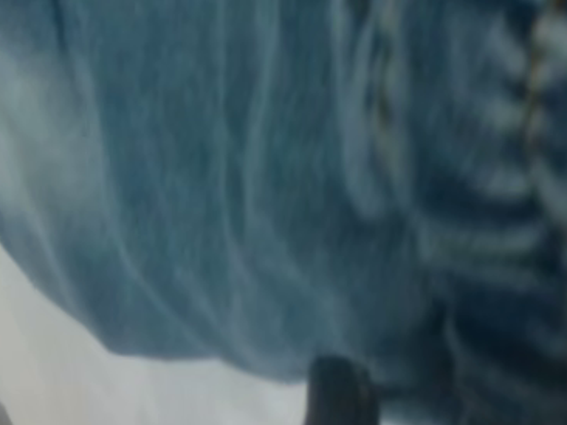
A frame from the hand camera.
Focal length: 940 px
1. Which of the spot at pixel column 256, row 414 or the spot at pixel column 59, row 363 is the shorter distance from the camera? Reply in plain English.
Between the spot at pixel column 256, row 414 and the spot at pixel column 59, row 363, the one that comes first in depth is the spot at pixel column 256, row 414.
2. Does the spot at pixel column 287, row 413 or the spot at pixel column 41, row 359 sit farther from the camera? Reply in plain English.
Measured from the camera, the farther of the spot at pixel column 287, row 413 and the spot at pixel column 41, row 359 is the spot at pixel column 41, row 359.
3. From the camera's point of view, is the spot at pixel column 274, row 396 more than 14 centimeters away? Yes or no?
Yes
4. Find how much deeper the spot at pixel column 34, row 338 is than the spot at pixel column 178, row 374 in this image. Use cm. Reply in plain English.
The spot at pixel column 34, row 338 is farther from the camera than the spot at pixel column 178, row 374 by 23.6 centimeters.
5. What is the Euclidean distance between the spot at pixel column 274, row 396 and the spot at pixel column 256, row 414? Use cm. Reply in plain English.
The distance of the spot at pixel column 274, row 396 from the spot at pixel column 256, row 414 is about 2.6 centimeters.
